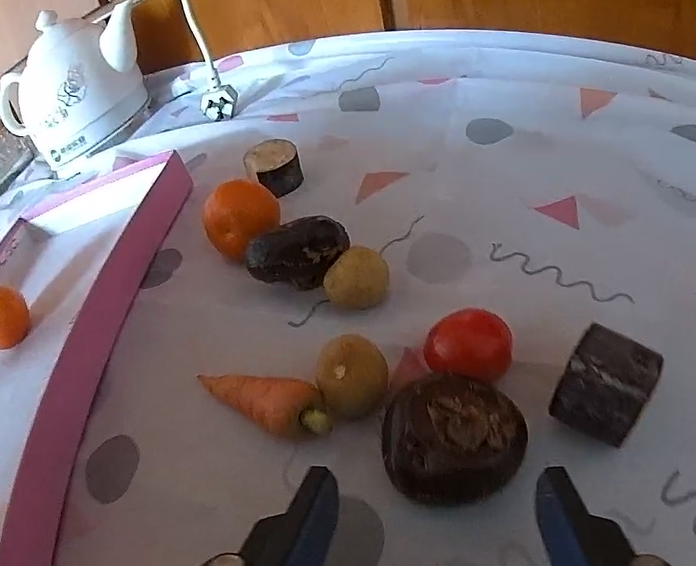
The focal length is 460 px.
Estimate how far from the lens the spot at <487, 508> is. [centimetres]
12.6 cm
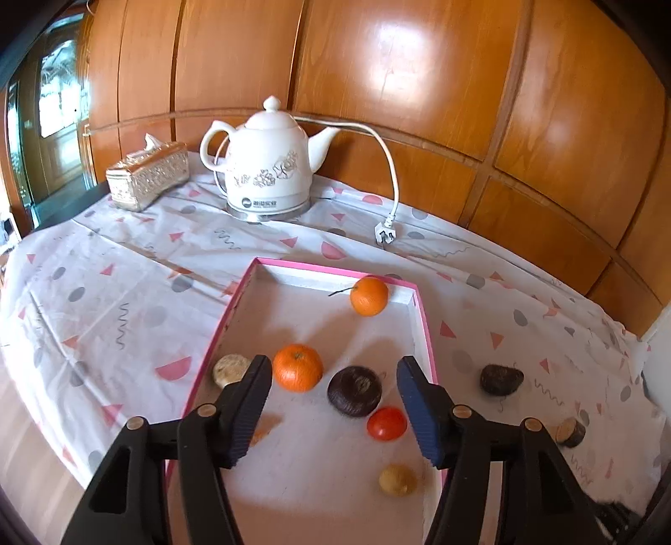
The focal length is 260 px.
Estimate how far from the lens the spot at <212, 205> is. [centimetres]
41.5 cm
